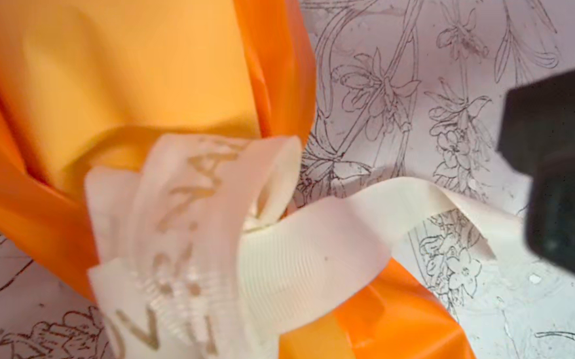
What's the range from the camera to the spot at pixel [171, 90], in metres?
Roughly 0.086 m.
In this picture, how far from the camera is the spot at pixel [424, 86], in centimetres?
It's 22.7 cm away.
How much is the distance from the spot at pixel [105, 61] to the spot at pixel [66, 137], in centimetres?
Best guess: 1.7 cm.
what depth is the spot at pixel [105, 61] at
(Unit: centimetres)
Roughly 8.2 cm from the viewpoint.
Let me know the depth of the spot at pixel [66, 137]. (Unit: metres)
The spot at pixel [66, 137] sits about 0.087 m away.
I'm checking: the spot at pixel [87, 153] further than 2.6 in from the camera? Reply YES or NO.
YES
